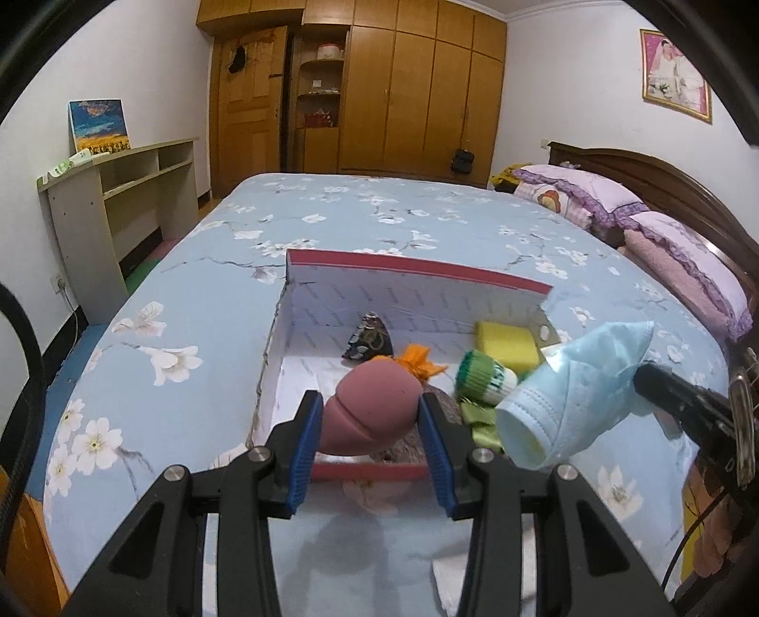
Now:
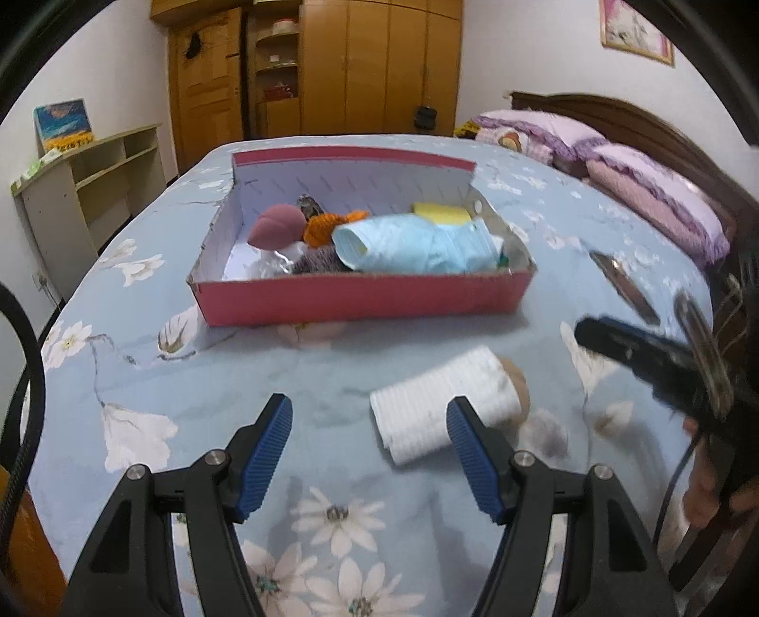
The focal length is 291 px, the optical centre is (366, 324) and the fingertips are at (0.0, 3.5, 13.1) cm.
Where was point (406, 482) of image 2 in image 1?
out of view
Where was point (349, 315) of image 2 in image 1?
[414, 477]
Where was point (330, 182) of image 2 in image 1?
[397, 293]
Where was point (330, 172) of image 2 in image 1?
[399, 284]
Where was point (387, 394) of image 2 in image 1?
[449, 566]
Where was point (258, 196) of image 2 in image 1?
[314, 299]
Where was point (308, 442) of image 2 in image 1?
[373, 600]
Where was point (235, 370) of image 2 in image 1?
[297, 532]
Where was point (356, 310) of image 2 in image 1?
[422, 474]
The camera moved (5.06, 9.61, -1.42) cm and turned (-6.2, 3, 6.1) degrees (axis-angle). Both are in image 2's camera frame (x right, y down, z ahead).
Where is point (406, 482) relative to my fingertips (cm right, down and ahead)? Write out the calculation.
Match in image 1: out of view, so can't triangulate
Depth by eye ~ 14.4 cm
Right of the camera ~ 2.2 cm
Down from the camera ~ 8.8 cm
From the fingertips = (right, down, depth) - fingertips = (2.2, 8.8, 14.4) - (0.0, 3.5, 13.1) = (2.2, 5.3, 1.3) cm
Between the fingers? no
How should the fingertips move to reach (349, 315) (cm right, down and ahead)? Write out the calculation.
Match in image 1: (414, 477)
Lens distortion: too large to triangulate
Depth by eye ~ 22.0 cm
Right of the camera = (x - centre x) * depth / focal length = (349 - 366) * 22.0 / 291 = -1.3 cm
Down from the camera = (y - centre y) * depth / focal length = (315 - 324) * 22.0 / 291 = -0.7 cm
From the fingertips = (right, down, depth) - fingertips = (-1.3, -0.7, 22.0) - (0.0, 3.5, 13.1) = (-1.3, -4.2, 8.9) cm
Between the fingers? no
